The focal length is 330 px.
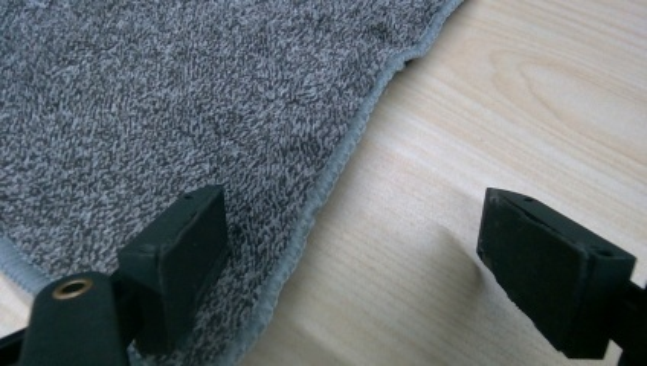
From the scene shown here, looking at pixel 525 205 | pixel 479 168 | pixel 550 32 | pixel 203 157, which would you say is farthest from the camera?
pixel 550 32

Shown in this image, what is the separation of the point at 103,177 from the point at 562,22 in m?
0.200

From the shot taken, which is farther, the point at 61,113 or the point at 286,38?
the point at 286,38

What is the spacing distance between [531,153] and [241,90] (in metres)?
0.108

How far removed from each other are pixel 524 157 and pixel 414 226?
5.2cm

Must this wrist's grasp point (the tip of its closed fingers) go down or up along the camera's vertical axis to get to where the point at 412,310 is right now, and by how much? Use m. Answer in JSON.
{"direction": "down", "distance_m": 0.031}

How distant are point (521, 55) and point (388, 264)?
0.369 feet

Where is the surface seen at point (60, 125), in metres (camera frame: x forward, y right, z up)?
(0.105, -0.084, 0.018)

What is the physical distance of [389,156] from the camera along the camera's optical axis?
0.396ft

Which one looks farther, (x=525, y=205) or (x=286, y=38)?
(x=286, y=38)

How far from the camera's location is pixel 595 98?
13.5 centimetres

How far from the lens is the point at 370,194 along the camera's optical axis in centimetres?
11.4

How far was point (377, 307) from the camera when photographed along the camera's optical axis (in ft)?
0.323

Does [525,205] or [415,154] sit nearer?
[525,205]

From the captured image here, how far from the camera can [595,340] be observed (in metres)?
0.062

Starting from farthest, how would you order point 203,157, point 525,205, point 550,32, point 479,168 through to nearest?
point 550,32 → point 479,168 → point 203,157 → point 525,205

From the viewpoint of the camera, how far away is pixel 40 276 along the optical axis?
0.084m

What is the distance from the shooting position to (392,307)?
0.324ft

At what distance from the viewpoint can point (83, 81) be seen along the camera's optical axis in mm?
116

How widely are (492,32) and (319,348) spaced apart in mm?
150

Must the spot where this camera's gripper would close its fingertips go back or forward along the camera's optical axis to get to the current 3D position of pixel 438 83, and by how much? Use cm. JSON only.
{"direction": "forward", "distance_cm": 2.4}

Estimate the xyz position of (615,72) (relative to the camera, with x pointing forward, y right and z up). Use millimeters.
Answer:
(141, 126, 47)

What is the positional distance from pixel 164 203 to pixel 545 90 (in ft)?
0.492

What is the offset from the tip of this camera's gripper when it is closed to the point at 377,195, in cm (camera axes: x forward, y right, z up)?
(0.2, 1.0, 0.2)

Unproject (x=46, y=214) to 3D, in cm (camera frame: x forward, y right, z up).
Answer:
(9.2, -7.7, -0.9)

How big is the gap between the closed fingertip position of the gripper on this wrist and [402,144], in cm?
3.1

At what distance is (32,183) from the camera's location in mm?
96
